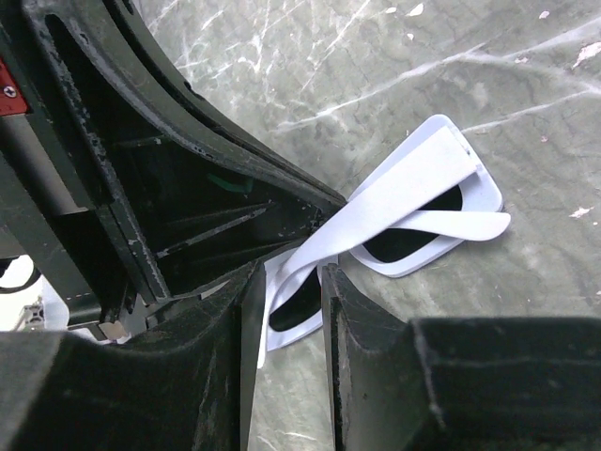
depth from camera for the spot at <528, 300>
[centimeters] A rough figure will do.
12

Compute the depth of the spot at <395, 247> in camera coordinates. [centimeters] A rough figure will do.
15

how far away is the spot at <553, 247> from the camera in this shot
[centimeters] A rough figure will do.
12

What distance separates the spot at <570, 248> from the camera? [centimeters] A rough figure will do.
11

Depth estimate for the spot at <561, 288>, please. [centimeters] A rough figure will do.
11

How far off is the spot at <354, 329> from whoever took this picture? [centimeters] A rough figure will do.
8

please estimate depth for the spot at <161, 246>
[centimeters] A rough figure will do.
13

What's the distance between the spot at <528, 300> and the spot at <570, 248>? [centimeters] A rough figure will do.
2

